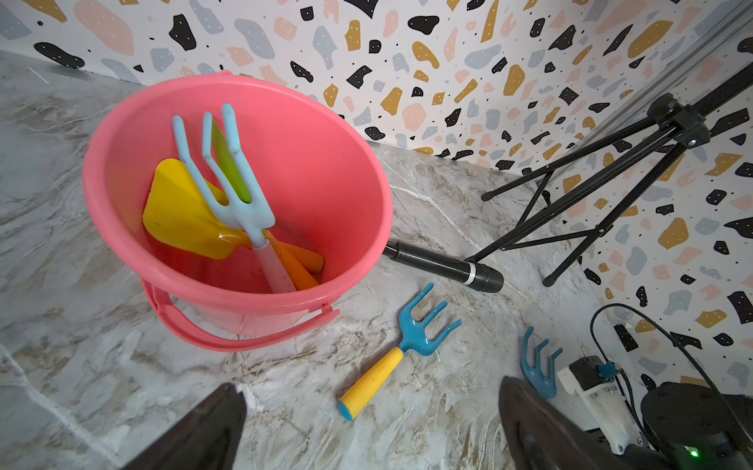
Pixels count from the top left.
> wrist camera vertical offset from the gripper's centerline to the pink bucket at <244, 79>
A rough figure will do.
up: 11 centimetres
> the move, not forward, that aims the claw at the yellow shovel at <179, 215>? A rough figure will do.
left: 17 centimetres / up: 1 centimetre
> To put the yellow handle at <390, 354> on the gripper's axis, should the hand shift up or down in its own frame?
down
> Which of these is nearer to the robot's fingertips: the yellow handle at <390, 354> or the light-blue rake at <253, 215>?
the light-blue rake
